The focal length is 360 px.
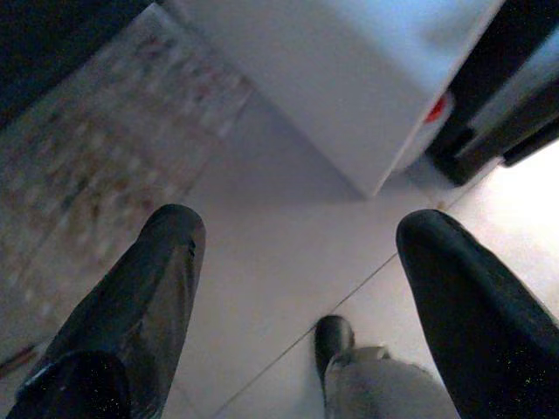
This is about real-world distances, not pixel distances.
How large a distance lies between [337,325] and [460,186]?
0.335 metres

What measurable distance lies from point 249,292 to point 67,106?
60.2 centimetres

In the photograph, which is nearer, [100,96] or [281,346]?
[281,346]

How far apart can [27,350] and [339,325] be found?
584mm

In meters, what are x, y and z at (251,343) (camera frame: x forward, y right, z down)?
(0.626, -0.054, 0.242)

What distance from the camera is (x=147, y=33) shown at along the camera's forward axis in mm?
809

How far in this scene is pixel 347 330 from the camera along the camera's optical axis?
0.602m

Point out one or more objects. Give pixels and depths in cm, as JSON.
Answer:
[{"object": "patterned rug", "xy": [97, 148], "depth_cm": 75.7}]

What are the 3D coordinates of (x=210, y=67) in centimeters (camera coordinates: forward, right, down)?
(75.5, -15.1, -29.9)

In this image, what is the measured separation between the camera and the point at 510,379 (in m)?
0.060

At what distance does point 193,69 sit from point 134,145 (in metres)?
0.207

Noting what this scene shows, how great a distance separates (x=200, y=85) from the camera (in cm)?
74.9

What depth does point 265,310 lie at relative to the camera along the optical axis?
24.97 inches

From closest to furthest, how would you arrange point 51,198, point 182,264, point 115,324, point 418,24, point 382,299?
point 115,324 → point 182,264 → point 418,24 → point 382,299 → point 51,198

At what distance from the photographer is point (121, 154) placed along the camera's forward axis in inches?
29.21

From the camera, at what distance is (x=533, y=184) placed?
2.074 feet

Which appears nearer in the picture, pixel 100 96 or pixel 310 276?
pixel 310 276

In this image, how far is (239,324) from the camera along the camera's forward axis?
63.4cm
